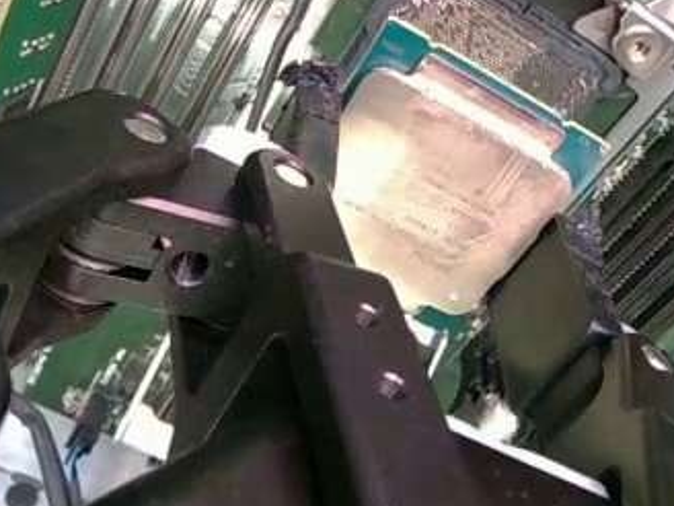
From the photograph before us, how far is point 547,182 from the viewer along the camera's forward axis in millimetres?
141

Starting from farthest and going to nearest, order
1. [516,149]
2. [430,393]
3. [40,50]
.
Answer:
[40,50] > [516,149] > [430,393]

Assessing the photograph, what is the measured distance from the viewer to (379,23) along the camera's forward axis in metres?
0.17

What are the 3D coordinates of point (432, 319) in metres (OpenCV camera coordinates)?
(0.019, 0.013, 0.164)

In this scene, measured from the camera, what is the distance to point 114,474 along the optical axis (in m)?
0.28

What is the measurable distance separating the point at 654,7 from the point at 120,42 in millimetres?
110

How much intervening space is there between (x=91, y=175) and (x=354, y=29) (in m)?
0.09

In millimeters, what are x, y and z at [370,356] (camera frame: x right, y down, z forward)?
(3, 10, 81)

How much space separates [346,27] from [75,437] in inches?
5.58

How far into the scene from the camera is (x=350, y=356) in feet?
0.26

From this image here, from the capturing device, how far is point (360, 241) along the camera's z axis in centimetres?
15.2

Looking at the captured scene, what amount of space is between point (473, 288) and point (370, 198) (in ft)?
0.09

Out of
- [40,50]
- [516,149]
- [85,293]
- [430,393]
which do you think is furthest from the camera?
[40,50]

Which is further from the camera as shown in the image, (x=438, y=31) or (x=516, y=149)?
(x=438, y=31)

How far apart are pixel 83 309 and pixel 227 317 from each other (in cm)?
1.9

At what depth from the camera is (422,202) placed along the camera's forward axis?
146mm

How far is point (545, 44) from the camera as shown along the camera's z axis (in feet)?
0.54

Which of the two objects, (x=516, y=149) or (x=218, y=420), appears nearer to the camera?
(x=218, y=420)

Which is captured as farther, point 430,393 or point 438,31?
point 438,31

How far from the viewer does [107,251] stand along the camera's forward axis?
10.1cm

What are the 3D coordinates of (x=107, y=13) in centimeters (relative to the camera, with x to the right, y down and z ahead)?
(-4.7, -4.9, 16.8)

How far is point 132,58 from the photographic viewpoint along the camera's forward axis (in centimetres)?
17.5
